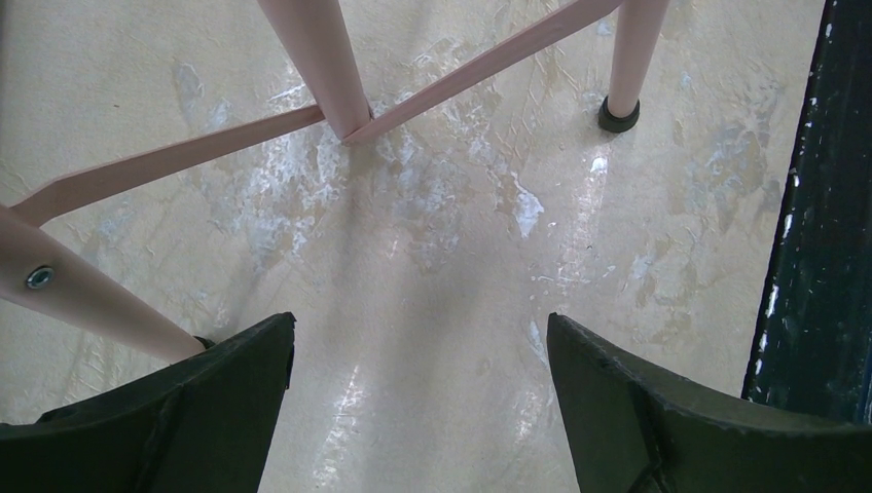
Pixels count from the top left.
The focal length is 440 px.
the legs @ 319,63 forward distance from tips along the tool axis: 51 millimeters
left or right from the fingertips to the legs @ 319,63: Left
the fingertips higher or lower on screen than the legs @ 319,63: Lower
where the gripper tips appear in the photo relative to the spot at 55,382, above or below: Above
